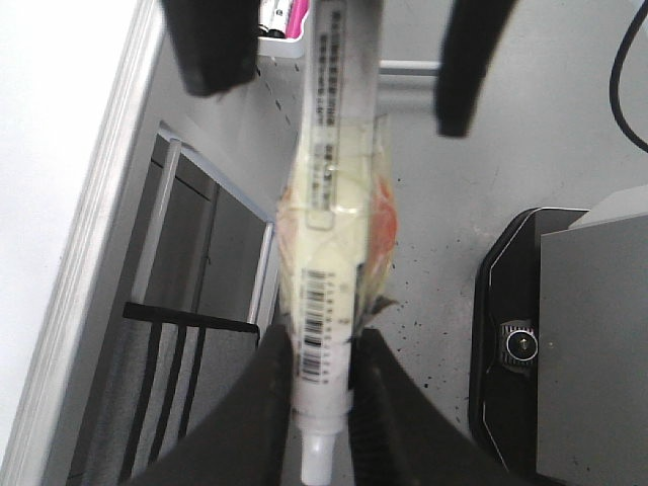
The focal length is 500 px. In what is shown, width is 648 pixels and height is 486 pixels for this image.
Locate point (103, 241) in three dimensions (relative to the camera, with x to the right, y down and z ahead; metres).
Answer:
(-0.119, 0.010, 0.270)

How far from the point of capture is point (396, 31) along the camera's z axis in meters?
1.195

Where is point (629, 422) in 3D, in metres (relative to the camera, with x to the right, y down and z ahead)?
(0.335, 0.220, 0.553)

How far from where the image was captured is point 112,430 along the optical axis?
0.358 meters

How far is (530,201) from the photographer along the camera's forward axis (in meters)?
1.043

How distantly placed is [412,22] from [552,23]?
0.310 metres

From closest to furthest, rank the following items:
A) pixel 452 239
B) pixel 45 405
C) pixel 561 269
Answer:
pixel 45 405 < pixel 561 269 < pixel 452 239

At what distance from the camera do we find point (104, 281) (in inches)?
11.07

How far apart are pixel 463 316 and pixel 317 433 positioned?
0.957 meters

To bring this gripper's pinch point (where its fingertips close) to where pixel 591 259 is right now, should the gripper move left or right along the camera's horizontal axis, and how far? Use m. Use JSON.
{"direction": "right", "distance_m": 0.359}

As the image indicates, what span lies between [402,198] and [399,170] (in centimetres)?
6.7

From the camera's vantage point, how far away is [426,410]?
0.081 meters

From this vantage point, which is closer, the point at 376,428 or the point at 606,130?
the point at 376,428

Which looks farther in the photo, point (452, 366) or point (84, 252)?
point (452, 366)

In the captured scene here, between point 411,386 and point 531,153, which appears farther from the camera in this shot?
point 531,153

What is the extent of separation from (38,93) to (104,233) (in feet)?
0.255

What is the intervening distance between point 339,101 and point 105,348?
0.319 metres

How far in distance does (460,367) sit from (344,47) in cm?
98.1

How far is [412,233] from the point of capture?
1.070 metres

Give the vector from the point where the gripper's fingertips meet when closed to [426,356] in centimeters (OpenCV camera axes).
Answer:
(20.4, 23.4, 88.1)

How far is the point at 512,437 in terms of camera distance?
821 mm

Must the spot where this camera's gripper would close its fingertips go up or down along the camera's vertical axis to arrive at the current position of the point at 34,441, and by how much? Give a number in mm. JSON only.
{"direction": "down", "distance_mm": 74}

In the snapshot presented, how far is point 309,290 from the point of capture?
9.8 cm

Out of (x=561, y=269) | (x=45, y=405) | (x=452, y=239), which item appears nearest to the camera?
(x=45, y=405)

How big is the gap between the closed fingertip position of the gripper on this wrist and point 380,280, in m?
0.025

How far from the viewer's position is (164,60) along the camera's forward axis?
31.7cm

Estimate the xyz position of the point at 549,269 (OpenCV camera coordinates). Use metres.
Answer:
(0.358, 0.075, 0.802)
